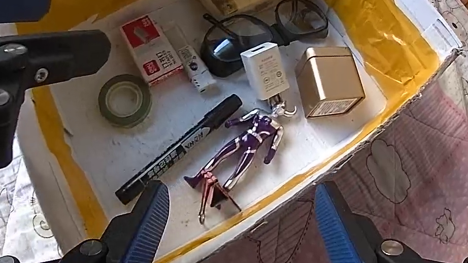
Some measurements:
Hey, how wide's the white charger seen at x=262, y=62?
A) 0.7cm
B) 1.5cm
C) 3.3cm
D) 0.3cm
C)
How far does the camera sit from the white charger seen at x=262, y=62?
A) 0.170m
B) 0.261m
B)
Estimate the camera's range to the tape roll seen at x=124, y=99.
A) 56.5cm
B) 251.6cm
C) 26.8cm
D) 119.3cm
C)
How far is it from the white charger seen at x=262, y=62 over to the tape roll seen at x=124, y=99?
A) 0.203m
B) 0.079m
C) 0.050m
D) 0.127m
D)
